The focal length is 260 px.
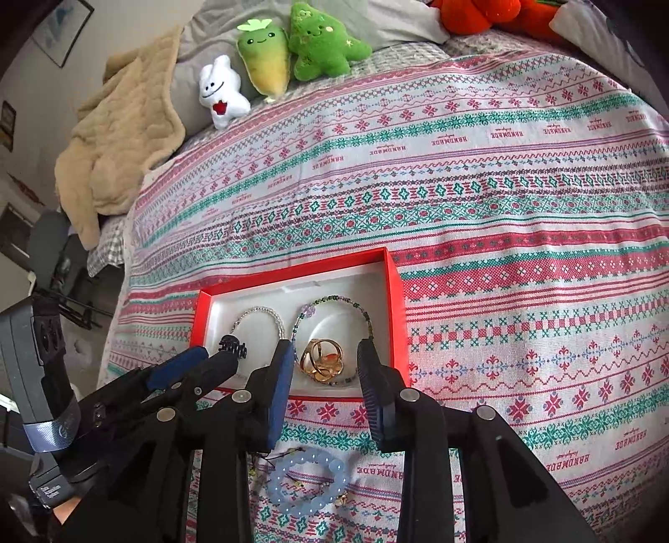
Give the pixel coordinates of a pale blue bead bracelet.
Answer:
(307, 480)

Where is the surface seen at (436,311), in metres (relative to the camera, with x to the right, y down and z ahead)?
(0.085, 0.023, 0.187)

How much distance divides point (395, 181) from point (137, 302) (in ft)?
1.501

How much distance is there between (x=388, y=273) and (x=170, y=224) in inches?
18.97

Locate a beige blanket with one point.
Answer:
[121, 138]

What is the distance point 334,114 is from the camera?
0.295m

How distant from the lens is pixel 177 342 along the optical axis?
0.278 m

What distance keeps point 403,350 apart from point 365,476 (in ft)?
0.349

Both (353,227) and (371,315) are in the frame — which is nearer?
(371,315)

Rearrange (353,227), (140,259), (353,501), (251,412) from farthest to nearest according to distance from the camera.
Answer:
(140,259)
(353,227)
(353,501)
(251,412)

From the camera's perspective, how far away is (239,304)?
227 mm

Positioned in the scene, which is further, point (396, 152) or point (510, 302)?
point (396, 152)

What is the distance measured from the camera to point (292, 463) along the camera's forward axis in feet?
0.586

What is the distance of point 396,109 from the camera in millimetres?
262

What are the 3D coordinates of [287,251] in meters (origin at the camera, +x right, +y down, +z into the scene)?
(-0.042, -0.032, 0.264)

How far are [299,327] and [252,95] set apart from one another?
59.7cm

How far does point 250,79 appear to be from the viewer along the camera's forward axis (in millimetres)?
454

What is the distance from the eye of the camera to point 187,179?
43.4cm

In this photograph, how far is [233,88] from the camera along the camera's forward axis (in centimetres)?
45.5
